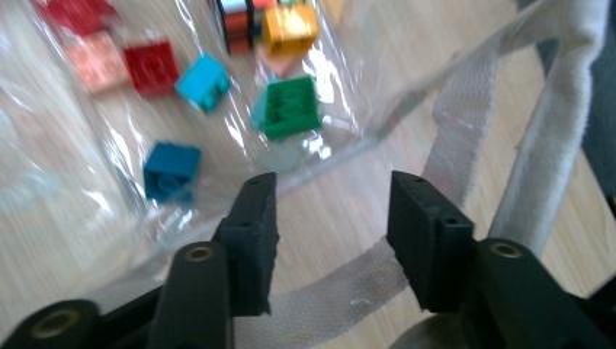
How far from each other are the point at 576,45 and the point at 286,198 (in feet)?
0.669

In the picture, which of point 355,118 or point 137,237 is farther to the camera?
point 355,118

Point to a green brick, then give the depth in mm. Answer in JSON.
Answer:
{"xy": [291, 109], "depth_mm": 227}

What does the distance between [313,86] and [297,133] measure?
3.9cm

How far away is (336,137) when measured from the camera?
264mm

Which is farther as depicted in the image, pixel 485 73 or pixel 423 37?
pixel 423 37

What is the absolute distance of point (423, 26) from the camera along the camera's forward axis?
0.953 feet

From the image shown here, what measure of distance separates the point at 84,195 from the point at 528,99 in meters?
0.398

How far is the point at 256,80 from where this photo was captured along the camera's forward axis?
0.251 metres

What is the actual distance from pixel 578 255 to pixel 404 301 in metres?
0.199

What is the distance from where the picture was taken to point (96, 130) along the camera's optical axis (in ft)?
0.735

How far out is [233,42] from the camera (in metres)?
0.228

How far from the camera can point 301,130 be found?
0.798 ft

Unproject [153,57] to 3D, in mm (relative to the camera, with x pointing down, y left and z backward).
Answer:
(-80, 105, -214)

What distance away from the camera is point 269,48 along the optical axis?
20.7cm

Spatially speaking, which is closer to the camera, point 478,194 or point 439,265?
point 439,265

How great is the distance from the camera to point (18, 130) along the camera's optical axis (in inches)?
8.39

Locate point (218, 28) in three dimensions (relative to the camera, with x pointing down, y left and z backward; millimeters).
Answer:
(-109, 66, -234)
